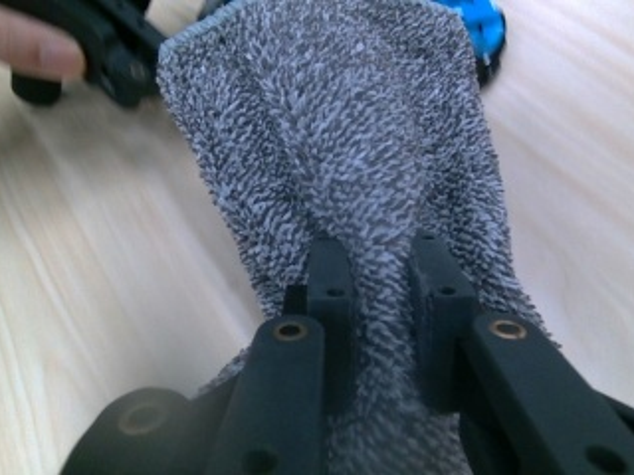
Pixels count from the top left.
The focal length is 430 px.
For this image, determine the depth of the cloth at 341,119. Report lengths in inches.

4.0

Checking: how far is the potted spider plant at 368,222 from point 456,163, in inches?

potted spider plant not visible

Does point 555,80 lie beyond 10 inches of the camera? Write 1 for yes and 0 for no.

0

